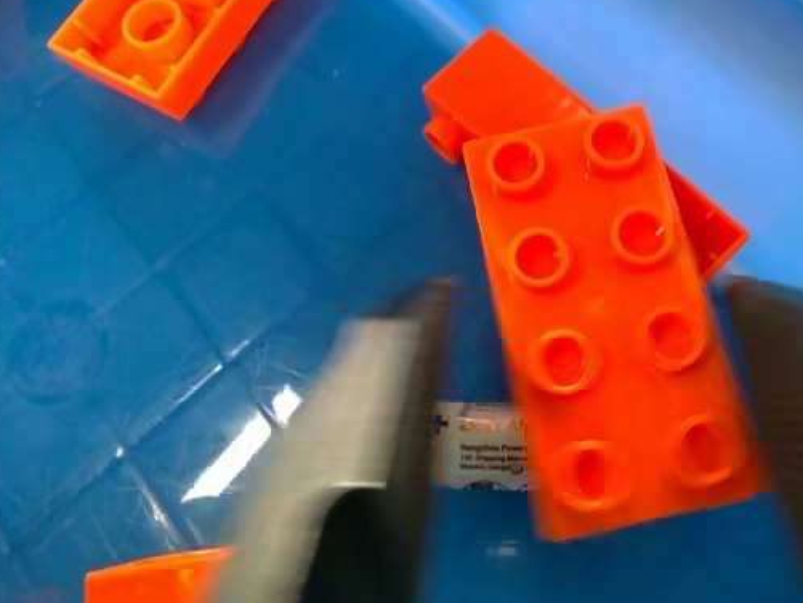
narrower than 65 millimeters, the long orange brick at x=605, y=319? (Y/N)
Y
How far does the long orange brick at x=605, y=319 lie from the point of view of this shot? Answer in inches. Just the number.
3.7
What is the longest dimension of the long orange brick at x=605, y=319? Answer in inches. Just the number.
2.4
